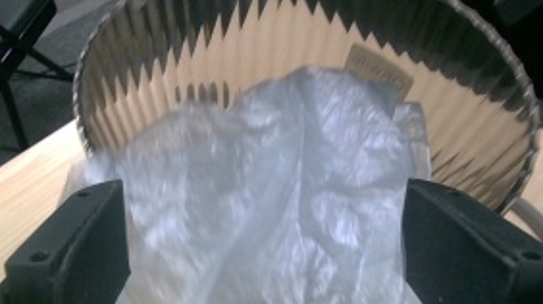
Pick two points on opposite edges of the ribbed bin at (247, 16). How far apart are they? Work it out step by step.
Actual size ~ 20.9 cm
Edge pixels: (92, 35), (534, 99)
Size in the image = sqrt((534 - 92)**2 + (99 - 35)**2) = 447 px
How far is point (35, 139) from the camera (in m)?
1.32
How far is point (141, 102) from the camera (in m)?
0.25
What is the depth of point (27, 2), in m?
1.01
